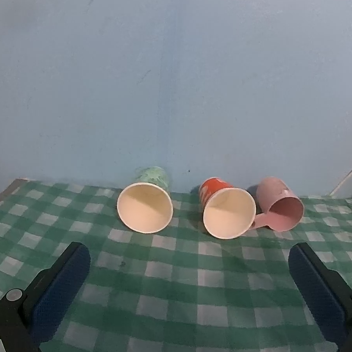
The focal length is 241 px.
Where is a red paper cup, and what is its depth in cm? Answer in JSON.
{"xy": [226, 213], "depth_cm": 40.1}
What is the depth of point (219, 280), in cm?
29.8
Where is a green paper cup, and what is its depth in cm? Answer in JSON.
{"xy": [146, 200], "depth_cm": 39.0}
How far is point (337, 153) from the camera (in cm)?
50.8
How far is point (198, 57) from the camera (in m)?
0.410
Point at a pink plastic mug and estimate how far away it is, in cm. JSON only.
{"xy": [281, 209], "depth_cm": 44.1}
